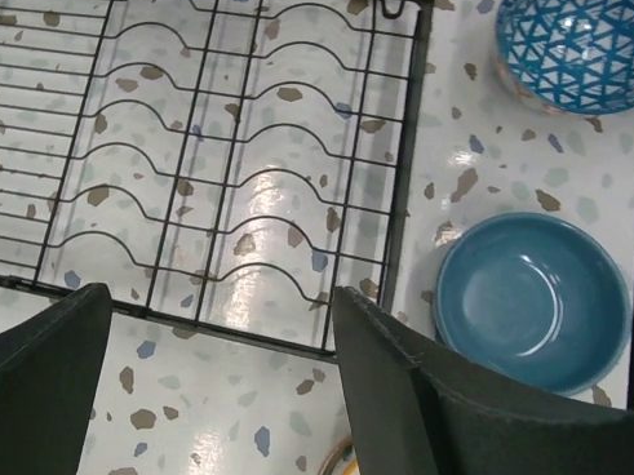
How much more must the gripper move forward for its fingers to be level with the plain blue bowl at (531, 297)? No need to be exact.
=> That'd be 0.11 metres.
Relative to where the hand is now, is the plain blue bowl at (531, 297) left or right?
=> My answer: right.
